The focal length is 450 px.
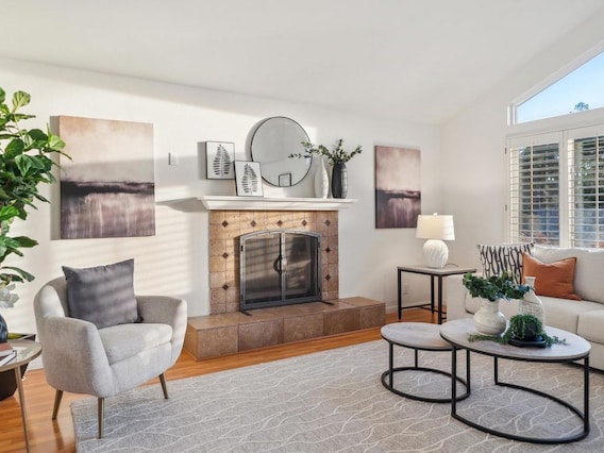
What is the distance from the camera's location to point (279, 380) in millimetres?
3244

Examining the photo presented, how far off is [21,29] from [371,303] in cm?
389

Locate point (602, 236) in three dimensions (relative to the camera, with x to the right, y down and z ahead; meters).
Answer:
(2.88, 0.10, 4.43)

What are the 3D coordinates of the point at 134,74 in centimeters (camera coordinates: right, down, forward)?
(-145, -131, 385)

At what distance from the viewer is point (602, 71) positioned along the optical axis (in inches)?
177

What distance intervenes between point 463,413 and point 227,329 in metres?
1.98

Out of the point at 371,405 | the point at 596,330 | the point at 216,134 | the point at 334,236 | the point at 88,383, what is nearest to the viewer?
the point at 88,383

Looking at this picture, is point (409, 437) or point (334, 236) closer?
point (409, 437)

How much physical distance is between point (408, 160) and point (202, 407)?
401 cm

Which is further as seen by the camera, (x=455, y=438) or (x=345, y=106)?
(x=345, y=106)

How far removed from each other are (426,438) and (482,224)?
371cm

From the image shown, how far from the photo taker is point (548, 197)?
4.90m

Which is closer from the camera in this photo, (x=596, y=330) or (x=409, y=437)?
(x=409, y=437)

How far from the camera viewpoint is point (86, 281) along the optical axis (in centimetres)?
279

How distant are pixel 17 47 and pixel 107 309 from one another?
6.83ft

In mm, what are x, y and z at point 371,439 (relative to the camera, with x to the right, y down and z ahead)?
(367, 1127, 2398)

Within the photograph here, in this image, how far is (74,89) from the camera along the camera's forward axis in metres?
3.61

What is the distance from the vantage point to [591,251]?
4.03 m

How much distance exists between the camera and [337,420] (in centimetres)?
261

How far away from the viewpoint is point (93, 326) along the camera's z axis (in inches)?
92.0

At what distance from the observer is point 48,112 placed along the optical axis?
3.51m

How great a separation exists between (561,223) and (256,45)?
355 centimetres

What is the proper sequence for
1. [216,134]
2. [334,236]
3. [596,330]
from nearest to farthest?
[596,330]
[216,134]
[334,236]
